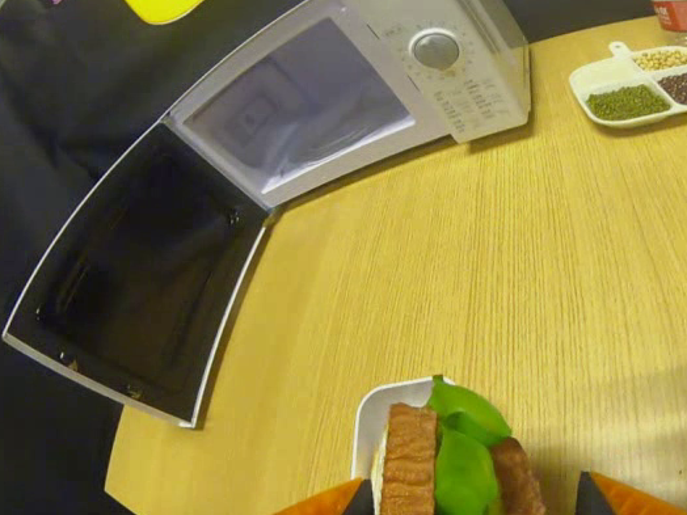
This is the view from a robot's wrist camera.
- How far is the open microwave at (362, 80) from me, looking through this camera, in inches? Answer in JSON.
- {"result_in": 17.1}
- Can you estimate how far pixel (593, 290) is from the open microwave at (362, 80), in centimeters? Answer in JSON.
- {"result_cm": 35.6}
